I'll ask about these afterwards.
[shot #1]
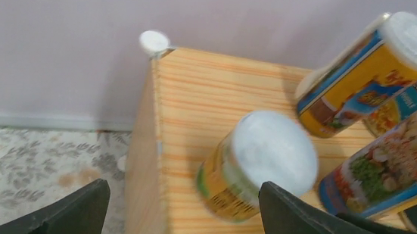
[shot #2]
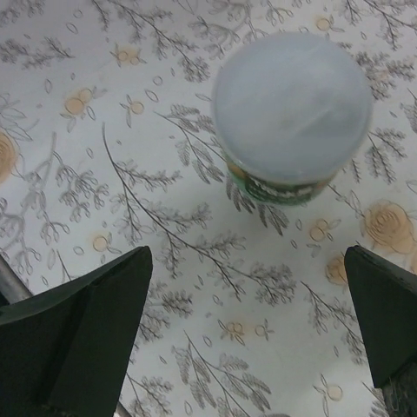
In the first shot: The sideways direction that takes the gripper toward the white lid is right.
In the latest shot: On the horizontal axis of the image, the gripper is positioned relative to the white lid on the left.
